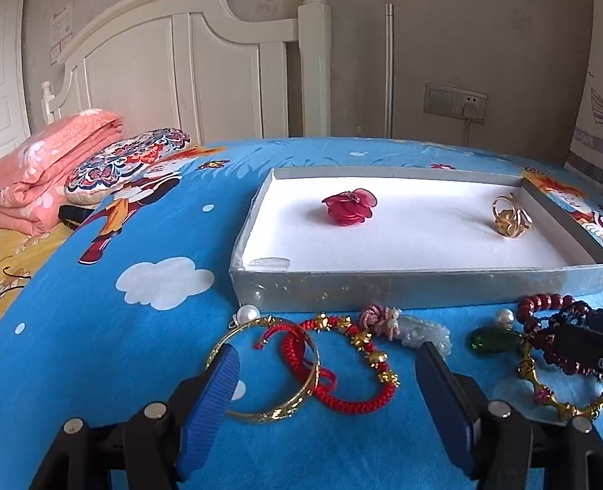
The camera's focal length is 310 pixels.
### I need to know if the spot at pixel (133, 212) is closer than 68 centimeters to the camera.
Yes.

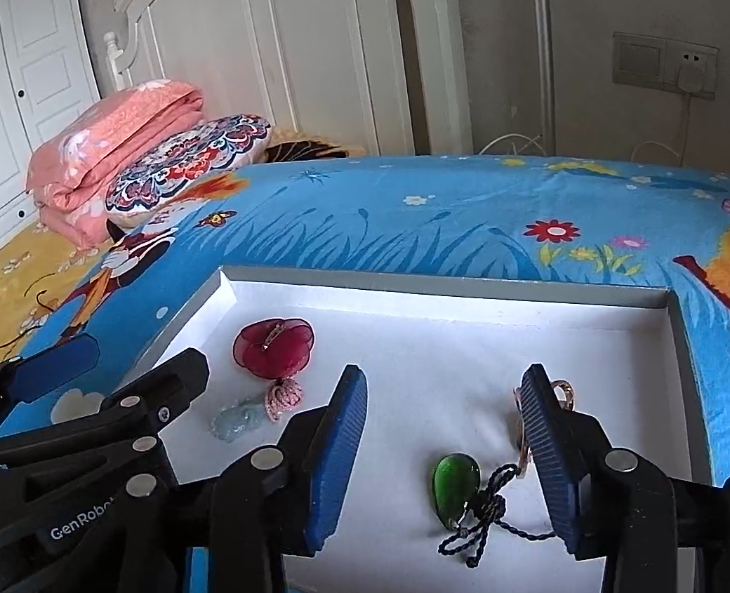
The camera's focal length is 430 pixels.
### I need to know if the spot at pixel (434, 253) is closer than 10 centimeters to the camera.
No.

